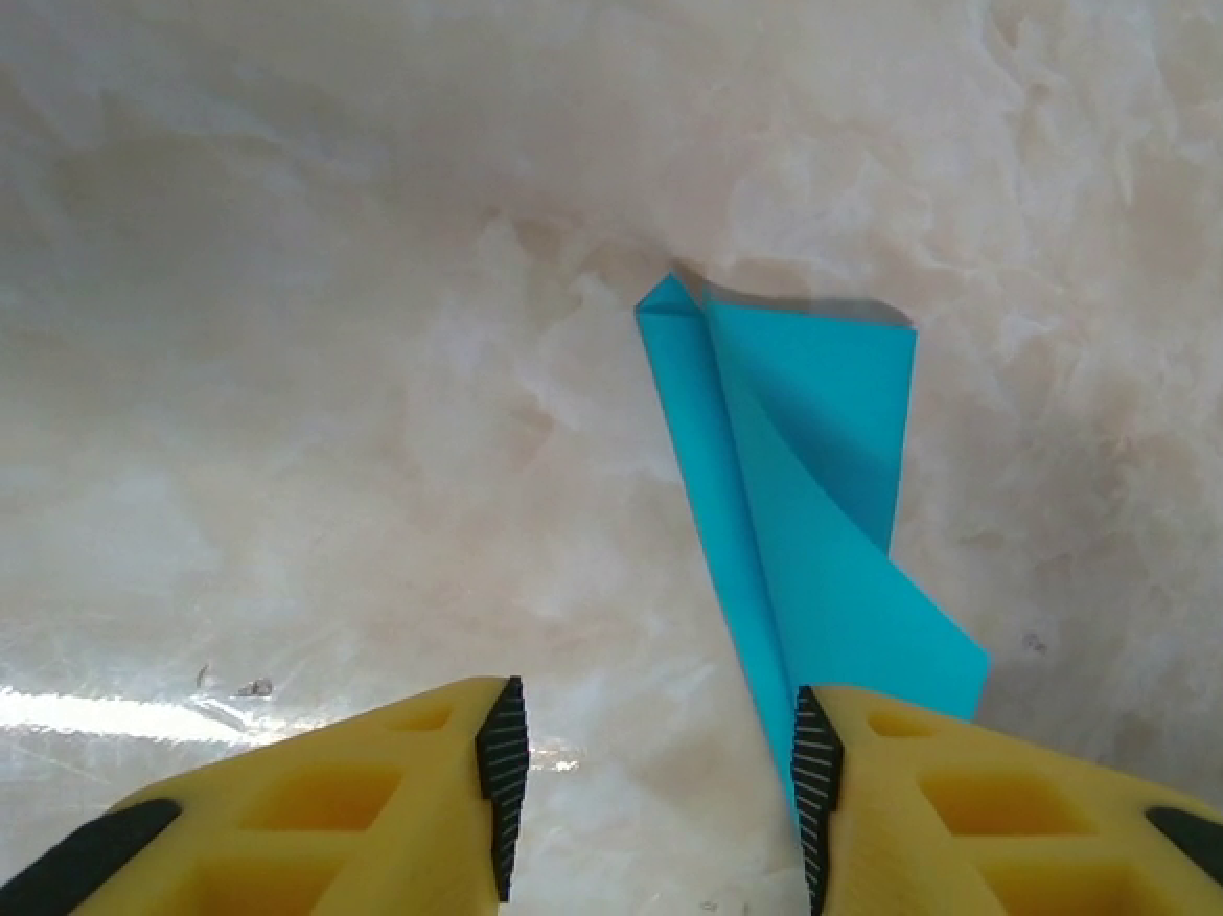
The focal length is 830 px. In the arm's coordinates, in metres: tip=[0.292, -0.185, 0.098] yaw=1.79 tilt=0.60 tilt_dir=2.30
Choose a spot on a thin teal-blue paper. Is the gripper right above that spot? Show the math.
Thin teal-blue paper: at (787, 404)
Spot straight below the gripper: (443, 523)
Gap right in the picture ≈ 0.083 m
Gap up in the picture ≈ 0.019 m
Picture right, in the arm's axes = (cos(yaw), sin(yaw)) = (cos(1.79), sin(1.79)) = (-0.217, 0.976)
Picture up, in the arm's axes = (-sin(yaw), cos(yaw)) = (-0.976, -0.217)
Move = gap right * picture right + gap up * picture up = 0.083 * (-0.217, 0.976) + 0.019 * (-0.976, -0.217) = (-0.037, 0.077) m
Target = tip + move = (0.292, -0.185) + (-0.037, 0.077) = (0.255, -0.108) m
Length of the move = sqrt((-0.037)^2 + 0.077^2) = 0.085 m
Lined up (within 0.02 m)? 0.085 >= 0.02, so no
